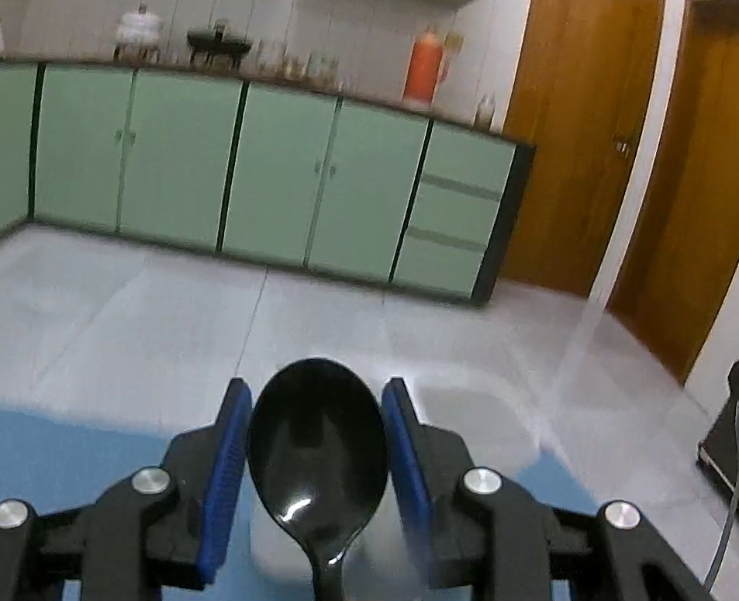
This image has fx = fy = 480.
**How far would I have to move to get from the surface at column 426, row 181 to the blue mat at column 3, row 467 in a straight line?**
Straight line: 1.81 m.

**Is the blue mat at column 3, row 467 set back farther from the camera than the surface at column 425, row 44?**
no

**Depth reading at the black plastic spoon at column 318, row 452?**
Around 0.10 m.

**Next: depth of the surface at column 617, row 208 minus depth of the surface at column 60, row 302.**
Roughly 1.27 m farther from the camera.

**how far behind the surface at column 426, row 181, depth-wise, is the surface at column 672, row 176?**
Approximately 0.45 m.

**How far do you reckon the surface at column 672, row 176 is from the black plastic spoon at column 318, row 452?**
2.98 m or so.

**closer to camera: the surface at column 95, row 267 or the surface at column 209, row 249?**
The surface at column 95, row 267 is closer to the camera.

